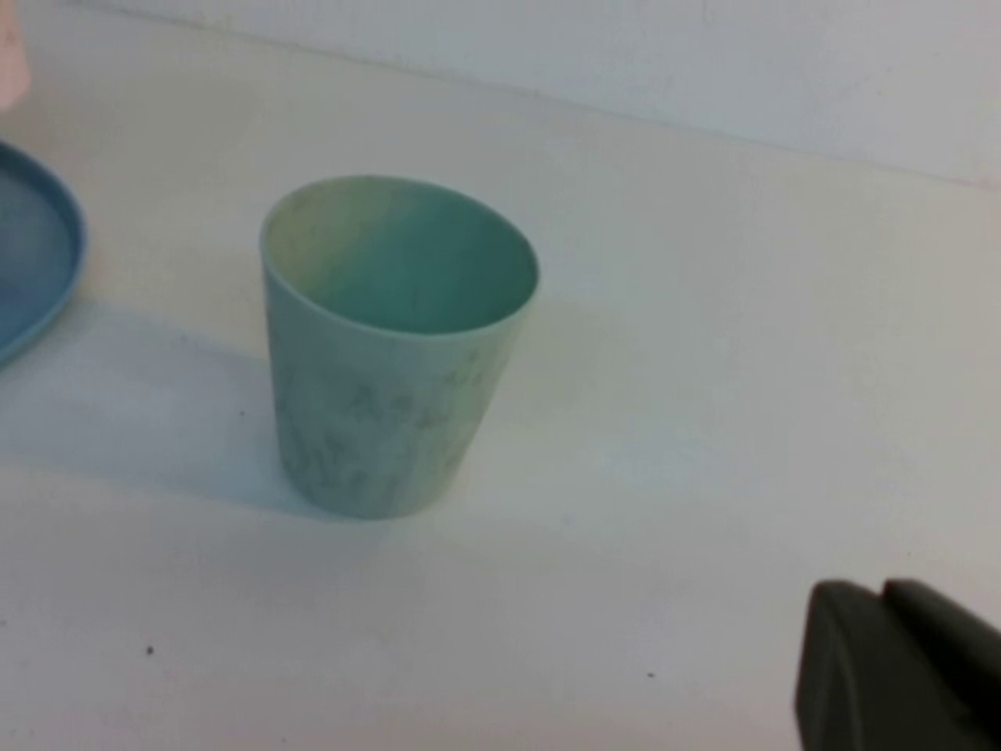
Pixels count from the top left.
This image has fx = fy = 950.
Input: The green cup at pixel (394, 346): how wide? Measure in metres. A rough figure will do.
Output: 0.07 m.
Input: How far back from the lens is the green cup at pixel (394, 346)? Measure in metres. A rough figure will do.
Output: 0.24 m.
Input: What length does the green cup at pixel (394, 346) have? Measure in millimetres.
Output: 106 mm.
